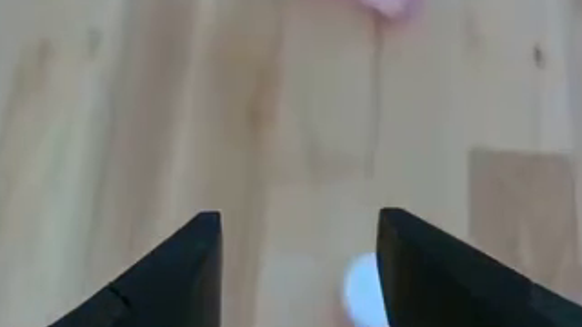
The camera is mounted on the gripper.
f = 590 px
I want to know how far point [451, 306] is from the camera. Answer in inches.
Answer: roughly 3.1 inches
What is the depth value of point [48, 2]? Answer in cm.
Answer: roughly 29.3 centimetres
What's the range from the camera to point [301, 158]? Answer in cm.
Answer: roughly 27.0 centimetres
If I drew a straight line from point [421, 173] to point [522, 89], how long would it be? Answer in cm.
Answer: roughly 6.5 centimetres
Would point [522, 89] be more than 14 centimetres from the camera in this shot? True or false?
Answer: true
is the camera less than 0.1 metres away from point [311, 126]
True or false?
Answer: false
